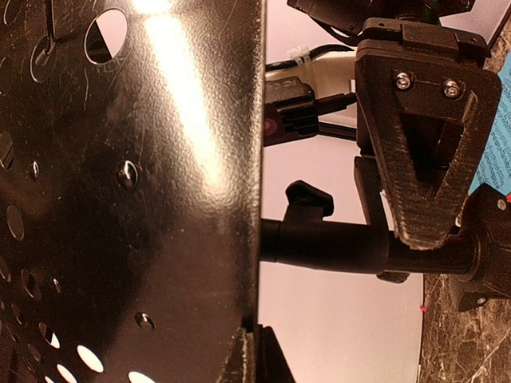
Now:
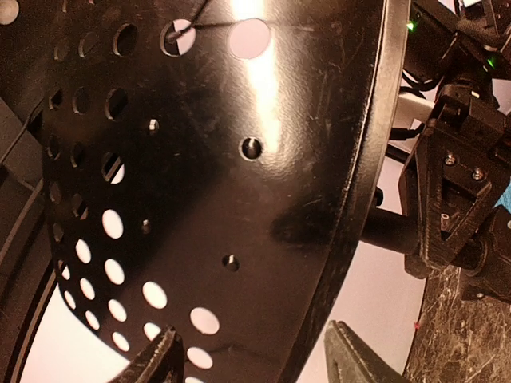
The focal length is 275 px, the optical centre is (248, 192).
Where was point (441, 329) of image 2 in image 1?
[449, 308]
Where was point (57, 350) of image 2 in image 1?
out of view
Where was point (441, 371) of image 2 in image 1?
[458, 352]
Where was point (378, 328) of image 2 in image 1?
[382, 320]
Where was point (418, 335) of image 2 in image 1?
[427, 318]
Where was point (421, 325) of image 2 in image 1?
[427, 307]
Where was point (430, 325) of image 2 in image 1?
[437, 306]
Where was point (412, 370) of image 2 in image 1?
[428, 356]
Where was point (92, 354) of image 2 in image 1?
out of view
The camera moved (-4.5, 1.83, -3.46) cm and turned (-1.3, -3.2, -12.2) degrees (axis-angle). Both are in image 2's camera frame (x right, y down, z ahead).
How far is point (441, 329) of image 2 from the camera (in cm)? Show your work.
In image 1: (449, 308)
Lens distortion: too large to triangulate
Depth ≈ 46.1 cm
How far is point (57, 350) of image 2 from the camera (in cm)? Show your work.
In image 1: out of view, so can't triangulate
Depth ≈ 51.6 cm
